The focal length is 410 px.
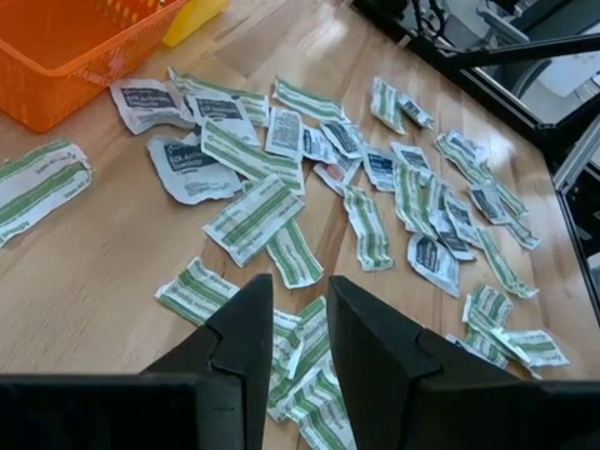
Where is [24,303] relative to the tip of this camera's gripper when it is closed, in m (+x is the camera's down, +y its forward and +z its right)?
(0.015, 0.061, -0.124)

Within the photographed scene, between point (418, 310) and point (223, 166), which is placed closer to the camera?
point (223, 166)

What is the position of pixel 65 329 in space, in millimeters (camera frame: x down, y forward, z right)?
(48, 175, -107)

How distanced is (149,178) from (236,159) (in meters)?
0.071

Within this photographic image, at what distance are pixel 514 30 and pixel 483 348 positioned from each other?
6.389ft

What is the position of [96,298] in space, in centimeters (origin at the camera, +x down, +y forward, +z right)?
(3.6, 19.0, -10.0)

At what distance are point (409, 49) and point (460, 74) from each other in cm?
9.7

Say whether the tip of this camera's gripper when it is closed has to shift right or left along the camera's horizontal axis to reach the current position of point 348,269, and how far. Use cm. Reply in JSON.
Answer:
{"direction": "right", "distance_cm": 3.4}

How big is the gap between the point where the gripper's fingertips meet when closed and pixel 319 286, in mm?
164

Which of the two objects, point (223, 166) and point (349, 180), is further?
point (349, 180)

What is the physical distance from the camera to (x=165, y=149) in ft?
0.874

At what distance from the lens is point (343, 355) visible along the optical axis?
0.089 meters

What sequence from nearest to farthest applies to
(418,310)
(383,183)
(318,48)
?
(418,310)
(383,183)
(318,48)

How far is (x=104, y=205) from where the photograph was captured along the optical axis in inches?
8.66

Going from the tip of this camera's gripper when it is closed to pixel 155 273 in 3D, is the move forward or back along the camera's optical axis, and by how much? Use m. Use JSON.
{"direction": "forward", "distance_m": 0.105}

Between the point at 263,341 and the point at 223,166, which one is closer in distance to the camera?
the point at 263,341

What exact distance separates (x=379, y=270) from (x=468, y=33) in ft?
8.090

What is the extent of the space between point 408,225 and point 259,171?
0.148 m

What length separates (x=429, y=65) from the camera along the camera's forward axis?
69.7 centimetres

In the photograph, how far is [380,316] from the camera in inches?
3.18

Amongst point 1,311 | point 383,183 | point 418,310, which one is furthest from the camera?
point 383,183

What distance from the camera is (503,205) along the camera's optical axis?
1.683 ft

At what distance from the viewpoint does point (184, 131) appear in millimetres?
287

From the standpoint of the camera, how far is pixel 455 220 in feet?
1.381

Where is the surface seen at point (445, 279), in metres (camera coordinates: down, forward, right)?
(0.046, 0.355, 0.123)

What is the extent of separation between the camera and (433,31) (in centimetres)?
69.3

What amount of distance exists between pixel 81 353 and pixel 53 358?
1.2 centimetres
